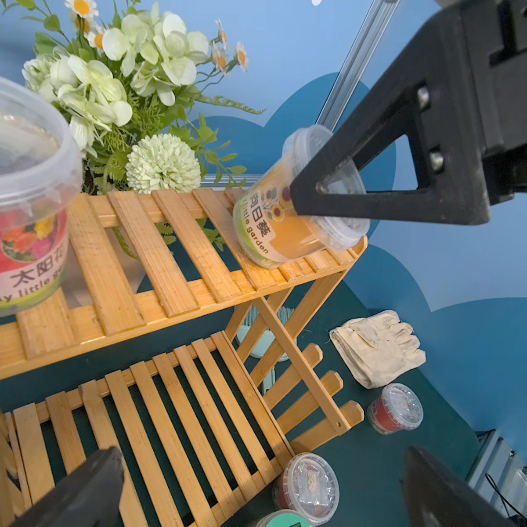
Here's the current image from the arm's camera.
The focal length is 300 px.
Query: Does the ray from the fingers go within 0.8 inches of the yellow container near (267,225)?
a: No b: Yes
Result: a
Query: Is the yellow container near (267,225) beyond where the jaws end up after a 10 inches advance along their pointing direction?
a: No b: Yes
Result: a
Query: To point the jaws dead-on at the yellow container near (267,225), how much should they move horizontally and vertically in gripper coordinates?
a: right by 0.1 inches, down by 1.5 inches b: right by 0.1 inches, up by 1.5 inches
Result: b
